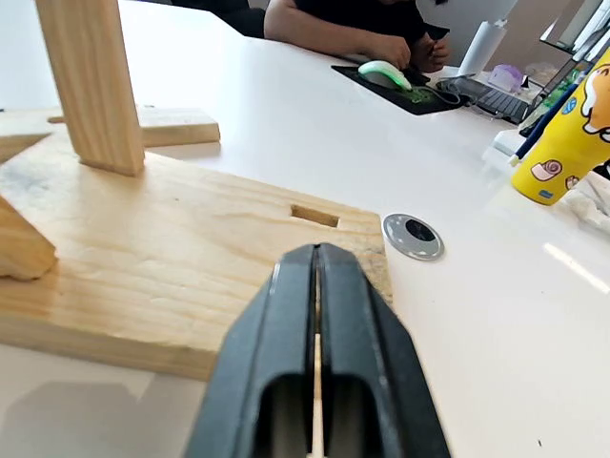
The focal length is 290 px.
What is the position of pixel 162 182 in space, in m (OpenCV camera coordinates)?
(-0.086, -0.036, 0.171)

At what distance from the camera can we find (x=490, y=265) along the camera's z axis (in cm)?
26.3

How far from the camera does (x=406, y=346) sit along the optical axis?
63 millimetres

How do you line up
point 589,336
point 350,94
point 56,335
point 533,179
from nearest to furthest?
point 56,335 < point 589,336 < point 533,179 < point 350,94

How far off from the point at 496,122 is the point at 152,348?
81.9cm

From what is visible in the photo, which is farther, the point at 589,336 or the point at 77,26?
the point at 589,336

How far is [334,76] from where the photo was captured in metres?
0.59

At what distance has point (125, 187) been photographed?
16.2 cm

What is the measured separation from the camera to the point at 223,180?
0.18m

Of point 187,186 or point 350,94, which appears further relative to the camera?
point 350,94

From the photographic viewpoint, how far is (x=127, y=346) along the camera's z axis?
4.44 inches

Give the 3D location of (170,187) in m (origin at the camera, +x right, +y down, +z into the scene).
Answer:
(-0.081, -0.033, 0.169)

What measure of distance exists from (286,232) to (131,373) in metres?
0.10

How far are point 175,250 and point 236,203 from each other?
47mm

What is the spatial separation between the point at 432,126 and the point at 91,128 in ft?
1.72

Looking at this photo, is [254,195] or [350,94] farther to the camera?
[350,94]

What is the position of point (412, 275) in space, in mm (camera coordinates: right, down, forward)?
(80, 25, 225)

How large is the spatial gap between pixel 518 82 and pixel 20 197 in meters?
1.35

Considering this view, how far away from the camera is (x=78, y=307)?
0.364 feet

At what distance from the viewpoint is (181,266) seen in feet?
0.43

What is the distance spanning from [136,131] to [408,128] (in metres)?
0.43

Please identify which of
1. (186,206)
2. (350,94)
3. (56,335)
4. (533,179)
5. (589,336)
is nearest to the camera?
(56,335)

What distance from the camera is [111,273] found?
0.399 ft
